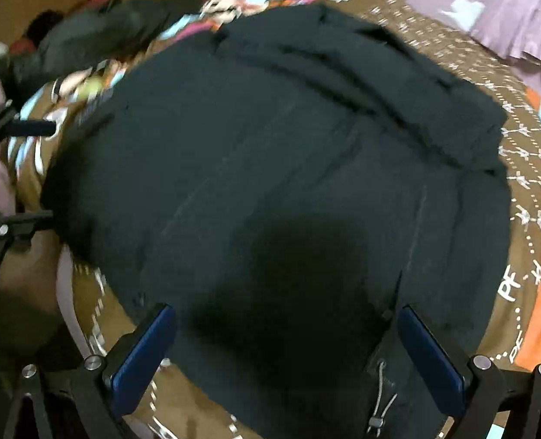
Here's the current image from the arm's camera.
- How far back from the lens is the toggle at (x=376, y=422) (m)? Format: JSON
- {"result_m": 0.13}
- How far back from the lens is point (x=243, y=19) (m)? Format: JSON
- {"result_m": 0.37}
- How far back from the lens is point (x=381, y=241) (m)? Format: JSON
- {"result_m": 0.19}
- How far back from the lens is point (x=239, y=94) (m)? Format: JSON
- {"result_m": 0.24}
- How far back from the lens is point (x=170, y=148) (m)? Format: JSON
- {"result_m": 0.21}
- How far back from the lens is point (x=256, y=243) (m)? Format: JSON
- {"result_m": 0.19}
